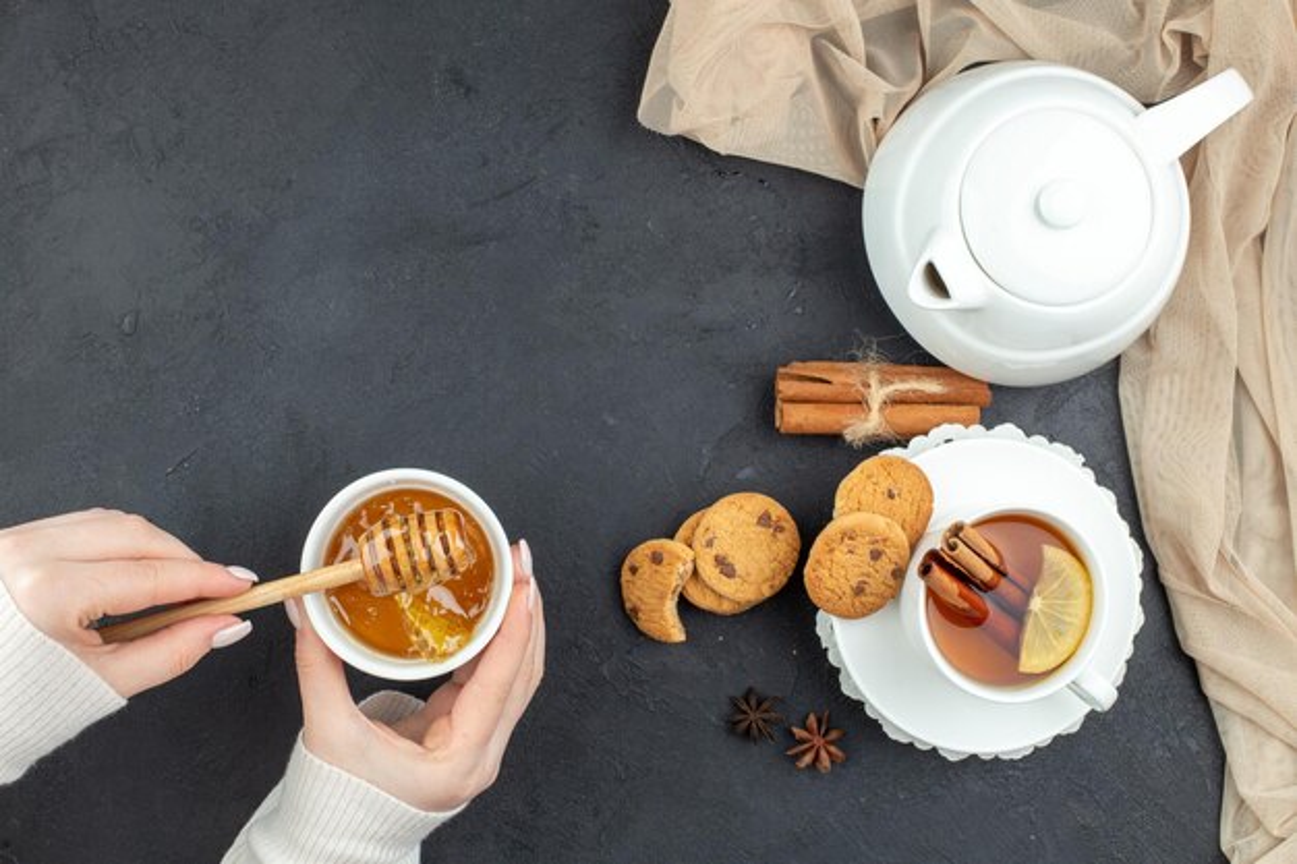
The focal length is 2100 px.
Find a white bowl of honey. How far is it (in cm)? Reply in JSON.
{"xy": [409, 614], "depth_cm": 86.4}
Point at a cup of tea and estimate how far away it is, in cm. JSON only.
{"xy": [1014, 612], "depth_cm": 87.5}
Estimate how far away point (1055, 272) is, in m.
0.874
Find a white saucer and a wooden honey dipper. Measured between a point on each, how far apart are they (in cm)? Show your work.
White saucer: at (912, 674), depth ≈ 91.7 cm
Wooden honey dipper: at (376, 568), depth ≈ 81.2 cm
Gap across the image ≈ 22.7 cm
Depth gap = 91.7 - 81.2 = 10.5 cm
Distance = √(gap across the image² + depth gap²) = √(22.7² + 10.5²) = 25.0 cm
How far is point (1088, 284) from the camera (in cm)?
87.8
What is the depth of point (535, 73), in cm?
96.4
